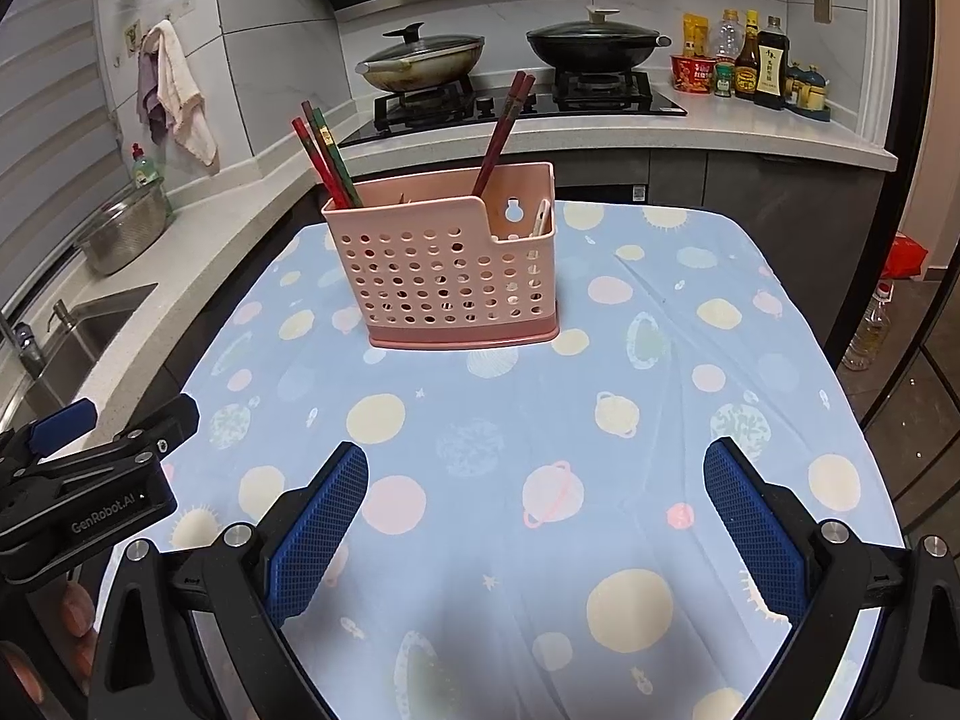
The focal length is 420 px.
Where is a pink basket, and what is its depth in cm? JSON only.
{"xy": [431, 277], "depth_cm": 33.0}
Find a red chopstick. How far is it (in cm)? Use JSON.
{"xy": [506, 122], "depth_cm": 28.4}
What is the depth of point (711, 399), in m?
0.314
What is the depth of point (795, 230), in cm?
82.1
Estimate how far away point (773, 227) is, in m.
0.821
